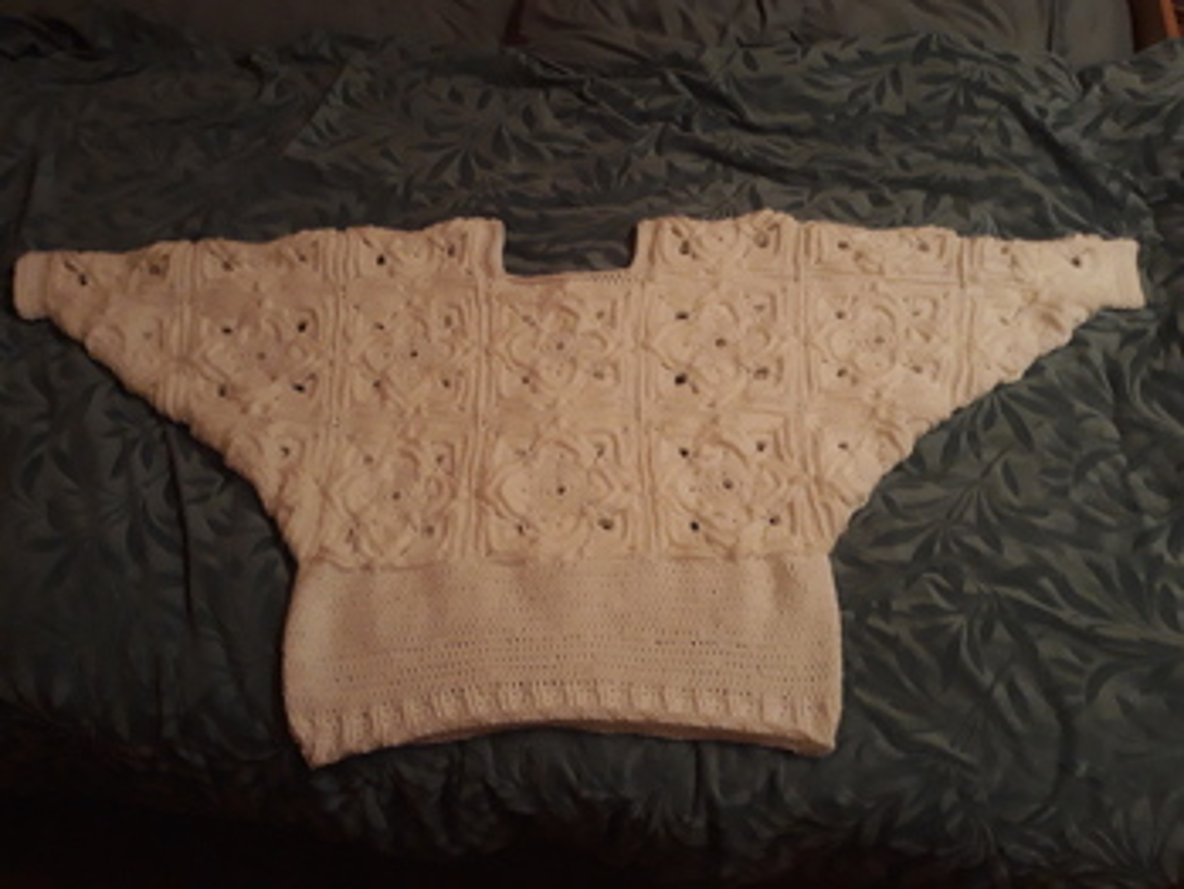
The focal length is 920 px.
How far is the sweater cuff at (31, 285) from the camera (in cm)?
112.8
